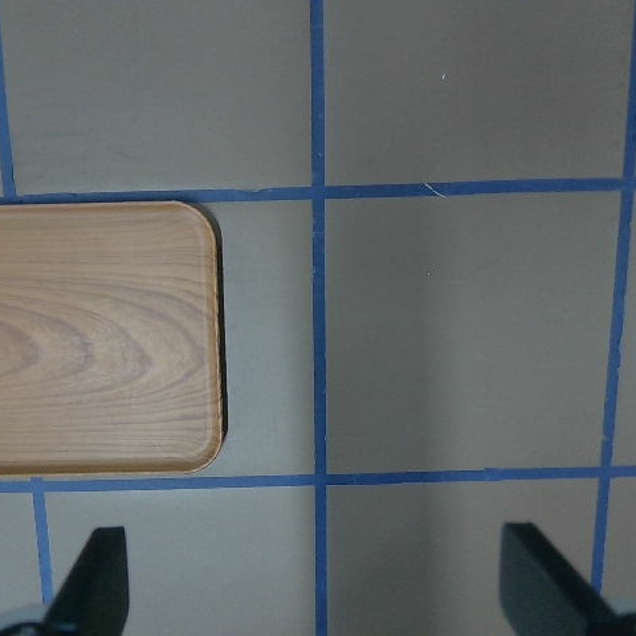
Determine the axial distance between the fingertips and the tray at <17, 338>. 13.6in
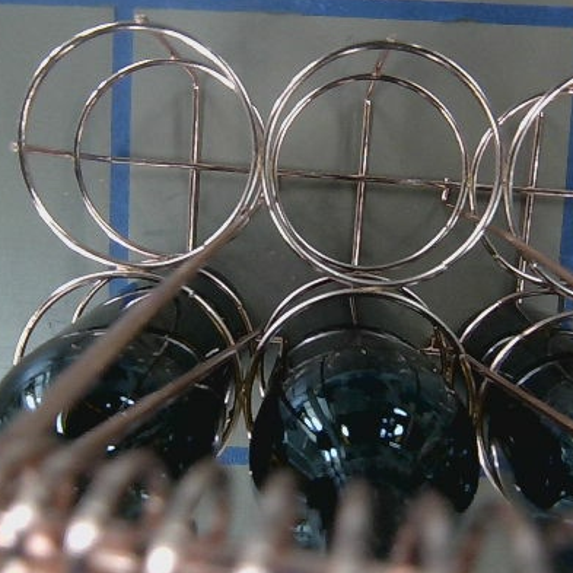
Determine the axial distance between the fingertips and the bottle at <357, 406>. 1.2in
